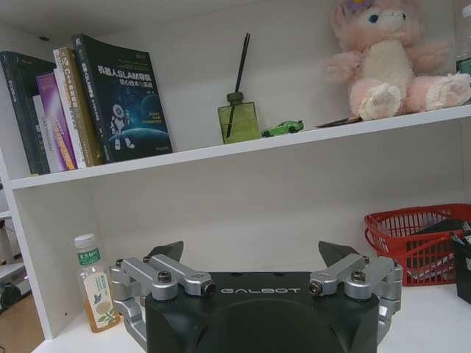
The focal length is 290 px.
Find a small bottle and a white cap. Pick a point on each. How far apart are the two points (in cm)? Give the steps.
Small bottle: pixel (93, 279), depth ≈ 59.6 cm
White cap: pixel (85, 240), depth ≈ 59.8 cm
Gap across the image ≈ 8.1 cm
Depth gap = 59.8 − 59.6 = 0.2 cm
Total distance = √(gap across the image² + depth gap²) = √(8.1² + 0.2²) = 8.1 cm
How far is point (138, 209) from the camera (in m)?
0.804
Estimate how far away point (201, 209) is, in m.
0.783
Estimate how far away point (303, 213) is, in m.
0.753
